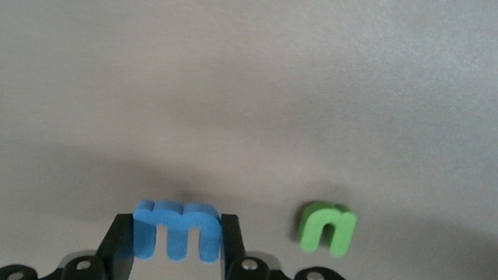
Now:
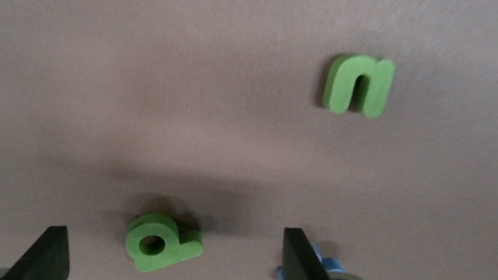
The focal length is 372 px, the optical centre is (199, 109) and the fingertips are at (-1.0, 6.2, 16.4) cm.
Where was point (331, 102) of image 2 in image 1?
[302, 243]
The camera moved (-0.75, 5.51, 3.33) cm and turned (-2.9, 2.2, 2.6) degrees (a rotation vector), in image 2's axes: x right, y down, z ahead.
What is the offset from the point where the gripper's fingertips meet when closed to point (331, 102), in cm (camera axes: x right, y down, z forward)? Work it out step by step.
In image 1: (302, 243)
Lens distortion: small
With the camera's turn undone = (302, 243) rotated by (2.9, -2.2, -2.6) degrees = (291, 217)
Parallax in y = 217 - 102 = 115 px
Pixels from centre = 217 - 109 = 108 px
Depth = (focal length * move down - pixels from centre * move ahead) / parallax = (372 * 5.51 - 108 * 3.33) / 115 = (2049.72 - 359.64) / 115 = 1690.08 / 115 = 14.7 cm
Right of the camera = (x - centre x) * depth / focal length = (331 - 199) * 14.7 / 372 = 5.2 cm
Down from the camera = (y - centre y) * depth / focal length = (102 - 109) * 14.7 / 372 = -0.3 cm
Offset = (right, down, depth) - fingertips = (5.2, -0.3, 14.7) - (-1.0, 6.2, 16.4) = (6.2, -6.5, -1.7) cm
Between the fingers? no
